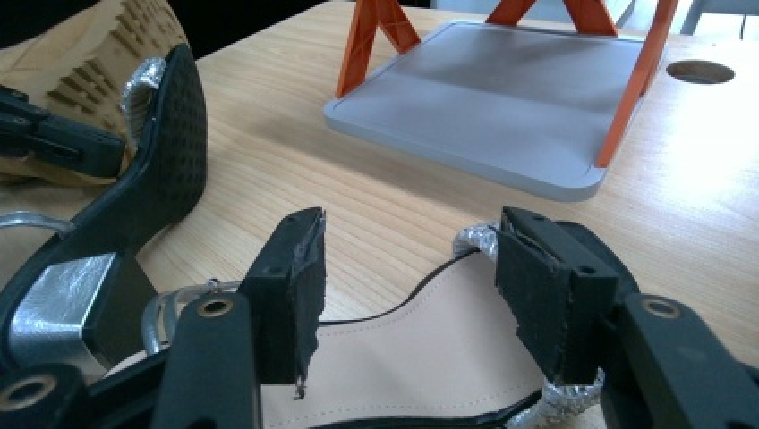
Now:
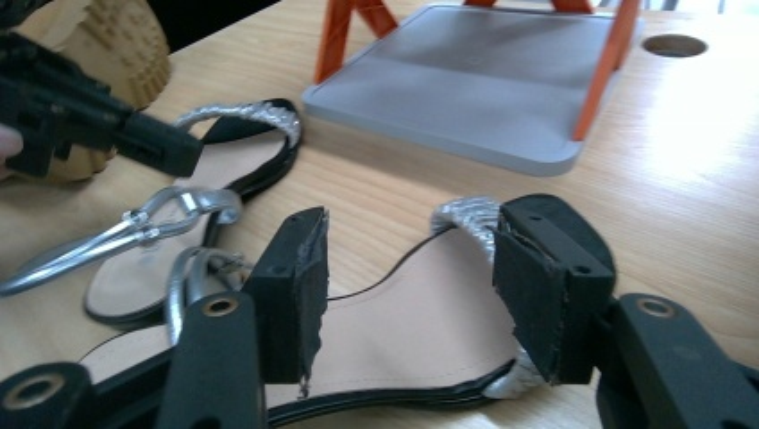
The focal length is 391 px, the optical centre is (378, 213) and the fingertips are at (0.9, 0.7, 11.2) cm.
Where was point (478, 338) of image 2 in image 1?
[501, 368]
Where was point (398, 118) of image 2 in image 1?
[420, 136]
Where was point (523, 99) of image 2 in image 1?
[547, 121]
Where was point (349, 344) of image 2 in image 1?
[368, 368]
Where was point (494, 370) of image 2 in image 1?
[517, 403]
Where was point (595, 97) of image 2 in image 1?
[621, 122]
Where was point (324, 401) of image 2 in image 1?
[345, 427]
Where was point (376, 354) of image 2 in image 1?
[395, 380]
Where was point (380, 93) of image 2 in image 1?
[402, 110]
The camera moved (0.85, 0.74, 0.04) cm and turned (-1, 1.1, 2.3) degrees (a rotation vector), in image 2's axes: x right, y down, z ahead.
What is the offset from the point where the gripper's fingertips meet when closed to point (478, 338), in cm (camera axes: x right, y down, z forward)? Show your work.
In image 1: (501, 368)
Lens distortion: small
Corrected for the turn = (501, 368) rotated by (1, -1.1, -2.3) degrees = (498, 354)
Parallax in x = 498 - 478 = 20 px
Pixels from centre = 498 - 378 = 120 px
Depth = (focal length * move right - pixels from centre * move ahead) / parallax = (391 * 0.85 - 120 * 0.04) / 20 = (332.35 - 4.8) / 20 = 327.55 / 20 = 16.4 cm
Right of the camera = (x - centre x) * depth / focal length = (478 - 378) * 16.4 / 391 = 4.2 cm
Down from the camera = (y - centre y) * depth / focal length = (338 - 213) * 16.4 / 391 = 5.2 cm
From the fingertips = (right, down, depth) - fingertips = (4.2, 5.2, 16.4) - (0.9, 0.7, 11.2) = (3.3, 4.5, 5.2) cm
Between the fingers? no
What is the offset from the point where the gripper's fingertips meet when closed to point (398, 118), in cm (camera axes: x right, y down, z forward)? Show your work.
In image 1: (420, 136)
Lens distortion: small
Corrected for the turn = (420, 136) rotated by (1, -1.1, -2.3) degrees = (409, 128)
Parallax in x = 409 - 398 = 11 px
Pixels from centre = 409 - 378 = 31 px
Depth = (focal length * move right - pixels from centre * move ahead) / parallax = (391 * 0.85 - 31 * 0.04) / 11 = (332.35 - 1.24) / 11 = 331.11 / 11 = 30.1 cm
Right of the camera = (x - centre x) * depth / focal length = (398 - 378) * 30.1 / 391 = 1.5 cm
Down from the camera = (y - centre y) * depth / focal length = (118 - 213) * 30.1 / 391 = -7.3 cm
From the fingertips = (right, down, depth) - fingertips = (1.5, -7.3, 30.1) - (0.9, 0.7, 11.2) = (0.6, -8.0, 18.9) cm
Between the fingers? no
